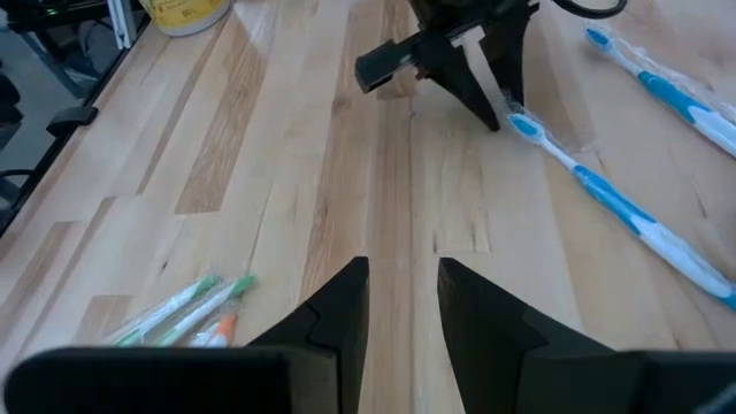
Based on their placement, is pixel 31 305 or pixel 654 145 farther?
pixel 31 305

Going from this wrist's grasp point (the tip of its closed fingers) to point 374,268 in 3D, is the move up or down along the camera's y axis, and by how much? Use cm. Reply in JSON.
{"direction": "down", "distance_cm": 2.3}

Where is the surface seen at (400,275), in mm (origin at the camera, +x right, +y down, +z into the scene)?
(22, 45, 251)

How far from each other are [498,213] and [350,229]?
0.107m

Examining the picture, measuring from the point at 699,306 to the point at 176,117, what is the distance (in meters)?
0.469

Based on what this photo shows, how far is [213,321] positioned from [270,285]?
0.045 metres

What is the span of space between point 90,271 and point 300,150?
20.4 cm

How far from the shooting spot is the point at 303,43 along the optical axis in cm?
43.7

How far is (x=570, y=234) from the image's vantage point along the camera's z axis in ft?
0.795

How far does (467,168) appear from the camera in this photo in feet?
0.946

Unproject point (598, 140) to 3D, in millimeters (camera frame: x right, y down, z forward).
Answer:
(172, -50, 277)

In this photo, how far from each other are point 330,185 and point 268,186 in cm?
5.7

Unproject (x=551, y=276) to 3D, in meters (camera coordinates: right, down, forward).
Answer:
(0.113, 0.043, 0.230)

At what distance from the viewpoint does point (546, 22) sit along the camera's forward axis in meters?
0.365

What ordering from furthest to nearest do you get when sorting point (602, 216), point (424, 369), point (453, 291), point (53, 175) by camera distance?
point (53, 175), point (602, 216), point (424, 369), point (453, 291)

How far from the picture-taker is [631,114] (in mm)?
284

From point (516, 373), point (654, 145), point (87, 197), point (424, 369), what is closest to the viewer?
point (516, 373)

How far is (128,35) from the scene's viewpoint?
0.526 metres

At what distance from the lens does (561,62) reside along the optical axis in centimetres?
33.1

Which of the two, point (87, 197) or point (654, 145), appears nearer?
point (654, 145)

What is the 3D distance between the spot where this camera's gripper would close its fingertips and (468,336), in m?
0.032

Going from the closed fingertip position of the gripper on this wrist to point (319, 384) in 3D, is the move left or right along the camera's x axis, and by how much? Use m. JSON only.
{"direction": "left", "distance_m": 0.017}

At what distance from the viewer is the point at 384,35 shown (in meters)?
0.411

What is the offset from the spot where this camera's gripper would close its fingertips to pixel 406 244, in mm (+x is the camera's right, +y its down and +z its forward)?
(16, 7, 154)

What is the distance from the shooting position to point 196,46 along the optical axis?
1.602 ft

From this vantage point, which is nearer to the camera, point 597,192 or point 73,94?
point 597,192

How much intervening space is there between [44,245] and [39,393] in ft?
1.326
